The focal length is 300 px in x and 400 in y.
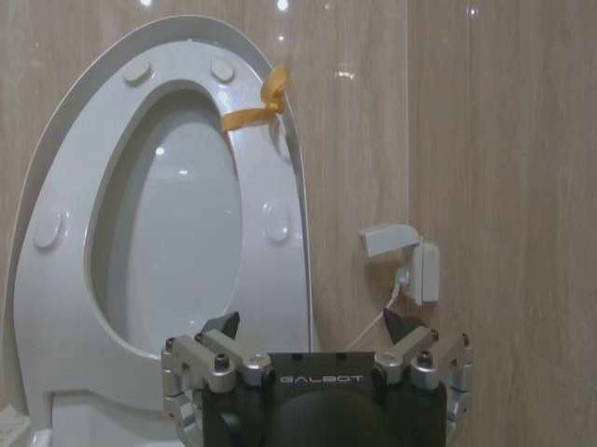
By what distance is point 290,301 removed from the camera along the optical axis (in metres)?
0.344

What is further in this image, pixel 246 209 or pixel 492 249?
pixel 492 249

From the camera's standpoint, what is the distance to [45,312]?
368mm

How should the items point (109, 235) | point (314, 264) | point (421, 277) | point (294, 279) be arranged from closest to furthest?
point (294, 279) < point (109, 235) < point (421, 277) < point (314, 264)

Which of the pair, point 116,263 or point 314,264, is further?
point 314,264

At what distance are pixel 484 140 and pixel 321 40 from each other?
1.416 ft

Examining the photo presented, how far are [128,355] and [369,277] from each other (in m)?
0.510

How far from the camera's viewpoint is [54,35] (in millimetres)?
710

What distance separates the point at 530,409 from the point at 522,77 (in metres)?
0.345

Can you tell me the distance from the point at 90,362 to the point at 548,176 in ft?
1.994

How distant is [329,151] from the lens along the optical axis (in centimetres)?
73.6

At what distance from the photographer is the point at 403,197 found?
73.3 centimetres

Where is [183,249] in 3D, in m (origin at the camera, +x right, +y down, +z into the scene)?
(-0.181, 0.024, 0.455)

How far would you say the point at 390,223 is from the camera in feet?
2.390

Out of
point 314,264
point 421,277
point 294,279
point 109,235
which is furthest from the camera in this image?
point 314,264

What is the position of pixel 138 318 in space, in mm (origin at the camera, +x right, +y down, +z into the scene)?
(-238, 99, 433)

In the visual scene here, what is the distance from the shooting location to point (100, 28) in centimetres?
71.9

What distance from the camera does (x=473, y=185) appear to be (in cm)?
53.5

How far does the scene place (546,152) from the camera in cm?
38.7

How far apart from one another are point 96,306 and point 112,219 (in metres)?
0.100

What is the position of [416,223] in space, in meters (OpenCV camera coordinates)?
(0.272, -0.007, 0.726)

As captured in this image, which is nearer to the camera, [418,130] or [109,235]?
[109,235]

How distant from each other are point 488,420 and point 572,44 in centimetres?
42.1
